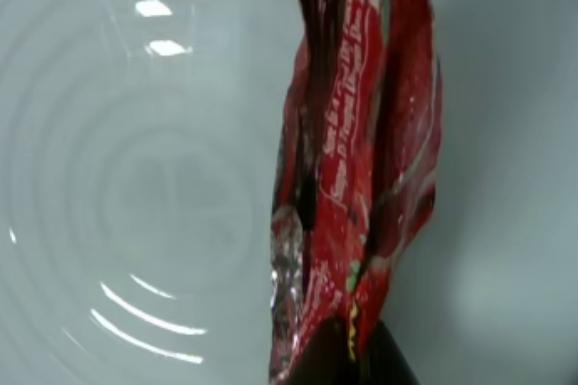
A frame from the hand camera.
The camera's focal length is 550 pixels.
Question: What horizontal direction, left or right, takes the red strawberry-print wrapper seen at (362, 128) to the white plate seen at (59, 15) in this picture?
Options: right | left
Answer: left

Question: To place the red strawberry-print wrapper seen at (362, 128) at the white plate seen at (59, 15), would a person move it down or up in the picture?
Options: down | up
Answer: up

